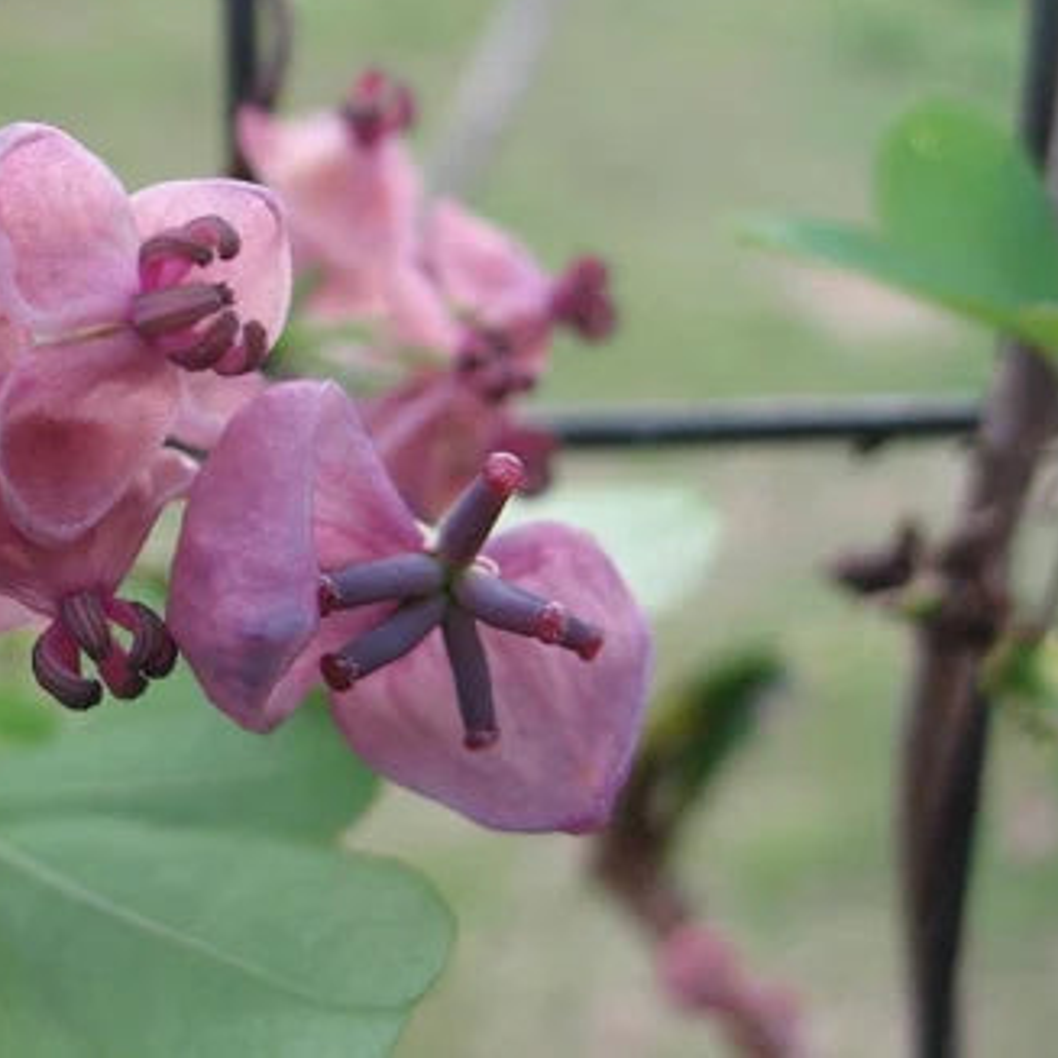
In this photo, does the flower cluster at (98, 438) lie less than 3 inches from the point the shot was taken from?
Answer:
No
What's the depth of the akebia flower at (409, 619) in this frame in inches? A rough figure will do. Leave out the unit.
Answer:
7
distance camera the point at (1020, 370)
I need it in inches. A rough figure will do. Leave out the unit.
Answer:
10
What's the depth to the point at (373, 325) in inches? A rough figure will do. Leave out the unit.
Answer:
10
